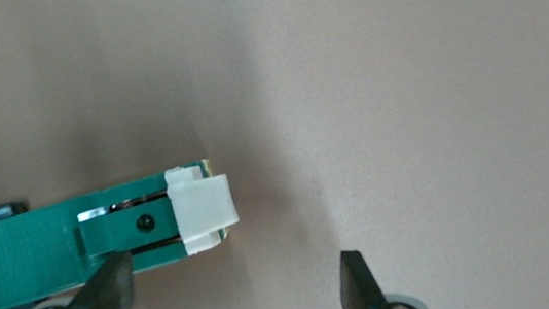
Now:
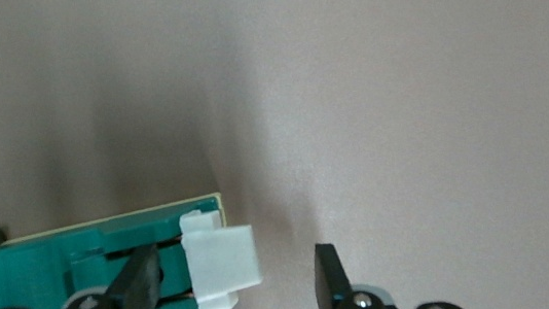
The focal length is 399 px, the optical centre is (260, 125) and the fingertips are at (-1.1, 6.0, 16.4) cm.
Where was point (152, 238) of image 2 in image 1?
[143, 191]
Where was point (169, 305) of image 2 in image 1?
[160, 248]
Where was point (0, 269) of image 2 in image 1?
[22, 230]
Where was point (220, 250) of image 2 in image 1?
[200, 197]
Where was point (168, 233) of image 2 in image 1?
[156, 186]
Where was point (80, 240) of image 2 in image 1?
[86, 201]
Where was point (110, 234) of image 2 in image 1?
[108, 191]
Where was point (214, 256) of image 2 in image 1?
[195, 203]
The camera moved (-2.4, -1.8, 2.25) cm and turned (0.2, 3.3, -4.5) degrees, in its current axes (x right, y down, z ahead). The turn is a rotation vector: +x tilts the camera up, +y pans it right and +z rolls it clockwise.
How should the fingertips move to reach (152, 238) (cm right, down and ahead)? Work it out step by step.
Match in image 1: (143, 191)
Lens distortion: small
Without the rotation = (143, 191) rotated by (-0.2, -3.3, 4.5) degrees = (113, 183)
Parallax in y = 183 - 238 = -55 px
Pixels from centre = 183 - 125 = 58 px
Depth = (focal length * move down - pixels from centre * move ahead) / parallax = (399 * (-1.8) - 58 * 2.25) / (-55) = (-718.2 - 130.5) / (-55) = -848.7 / (-55) = 15.4 cm
Right of the camera = (x - centre x) * depth / focal length = (152 - 260) * 15.4 / 399 = -4.2 cm
Down from the camera = (y - centre y) * depth / focal length = (238 - 125) * 15.4 / 399 = 4.4 cm
Offset = (right, down, depth) - fingertips = (-4.2, 4.4, 15.4) - (-1.1, 6.0, 16.4) = (-3.1, -1.6, -1.0) cm
Would closing now pinch that exact spot? maybe
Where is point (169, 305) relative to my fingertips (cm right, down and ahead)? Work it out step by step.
Match in image 1: (160, 248)
Lens distortion: small
Without the rotation = (160, 248) rotated by (-0.2, -3.3, 4.5) degrees = (125, 242)
Parallax in y = 242 - 305 = -63 px
Pixels from centre = 242 - 125 = 117 px
Depth = (focal length * move down - pixels from centre * move ahead) / parallax = (399 * (-1.8) - 117 * 2.25) / (-63) = (-718.2 - 263.25) / (-63) = -981.45 / (-63) = 15.6 cm
Right of the camera = (x - centre x) * depth / focal length = (169 - 260) * 15.6 / 399 = -3.6 cm
Down from the camera = (y - centre y) * depth / focal length = (305 - 125) * 15.6 / 399 = 7.0 cm
Offset = (right, down, depth) - fingertips = (-3.6, 7.0, 15.6) - (-1.1, 6.0, 16.4) = (-2.5, 1.0, -0.8) cm
Would closing now pinch that exact spot? maybe
